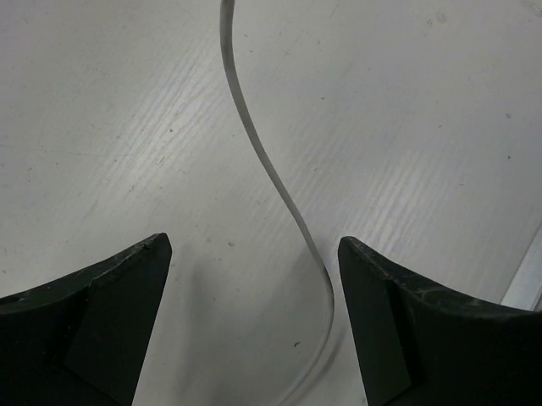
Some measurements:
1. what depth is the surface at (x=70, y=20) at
19.8 centimeters
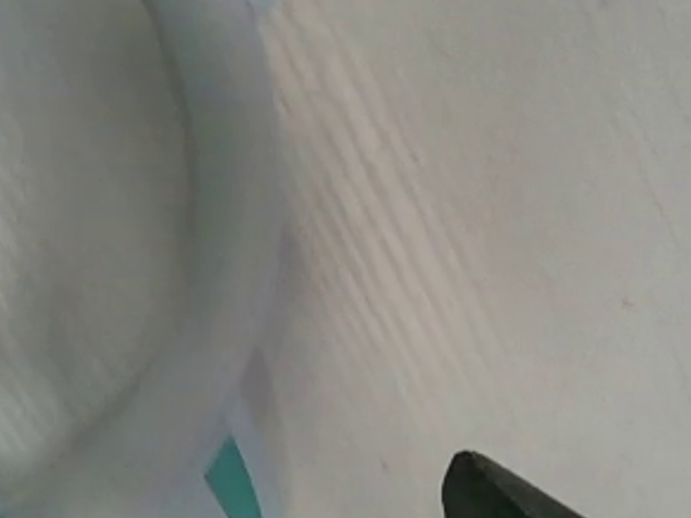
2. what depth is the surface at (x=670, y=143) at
22.2 centimeters
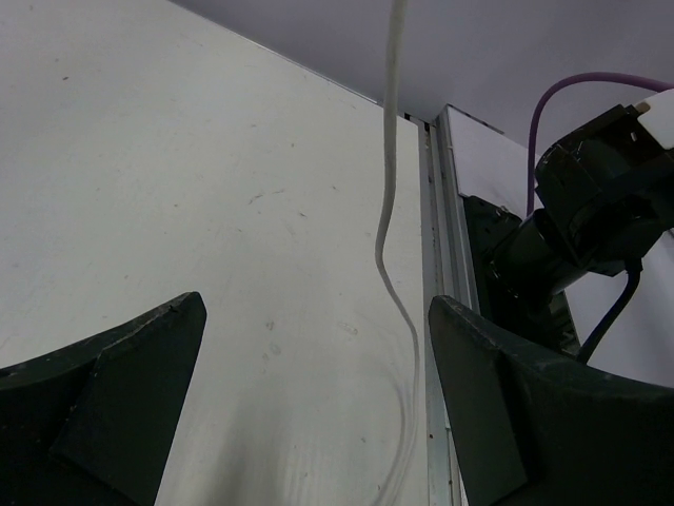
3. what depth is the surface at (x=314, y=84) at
44.6 centimeters
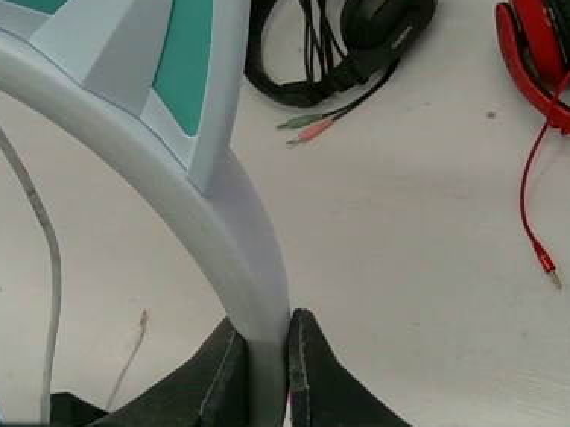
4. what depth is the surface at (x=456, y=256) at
44.8 centimeters
